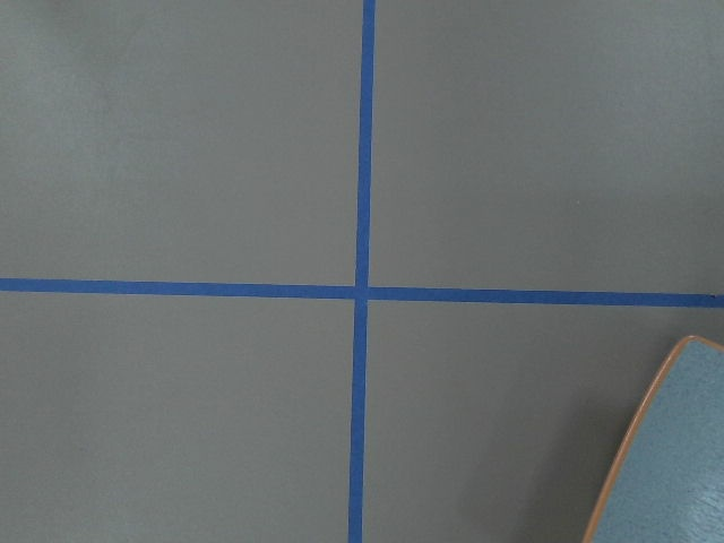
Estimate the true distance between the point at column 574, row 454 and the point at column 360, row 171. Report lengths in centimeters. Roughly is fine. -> About 27 centimeters
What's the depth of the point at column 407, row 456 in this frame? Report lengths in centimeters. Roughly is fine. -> About 39 centimeters
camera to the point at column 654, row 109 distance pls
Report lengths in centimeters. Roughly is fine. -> About 42 centimeters
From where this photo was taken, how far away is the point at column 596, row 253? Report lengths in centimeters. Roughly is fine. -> About 41 centimeters
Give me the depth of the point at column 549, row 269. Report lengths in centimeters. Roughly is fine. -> About 40 centimeters
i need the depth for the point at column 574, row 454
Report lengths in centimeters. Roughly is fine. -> About 38 centimeters
